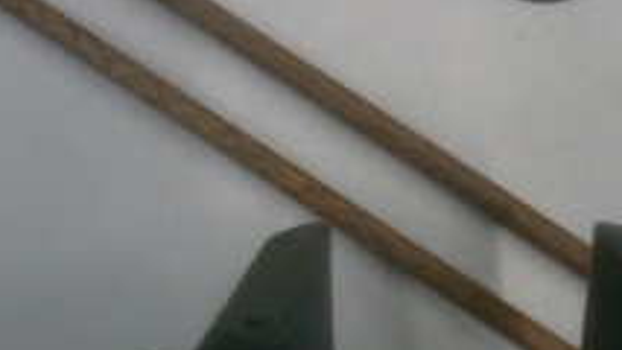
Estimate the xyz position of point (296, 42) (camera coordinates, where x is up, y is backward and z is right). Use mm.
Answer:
(26, -130, -2)

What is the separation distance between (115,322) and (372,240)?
5.2 centimetres

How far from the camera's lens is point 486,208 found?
130 mm

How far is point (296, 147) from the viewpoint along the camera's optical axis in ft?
0.425

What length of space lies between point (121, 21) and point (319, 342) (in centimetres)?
7.5

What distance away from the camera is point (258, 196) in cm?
12.9

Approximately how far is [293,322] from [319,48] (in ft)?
0.231

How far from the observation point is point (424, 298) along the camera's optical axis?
13.0 centimetres

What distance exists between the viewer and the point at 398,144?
0.129 metres

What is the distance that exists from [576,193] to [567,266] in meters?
0.016

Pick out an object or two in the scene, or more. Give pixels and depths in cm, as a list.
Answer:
- chopsticks [267,164]: 12.7 cm

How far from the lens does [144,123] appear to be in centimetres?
12.9

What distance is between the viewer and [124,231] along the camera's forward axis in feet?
0.420

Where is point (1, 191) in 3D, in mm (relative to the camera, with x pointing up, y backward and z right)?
(-3, -127, -57)

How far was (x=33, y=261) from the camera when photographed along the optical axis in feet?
0.418
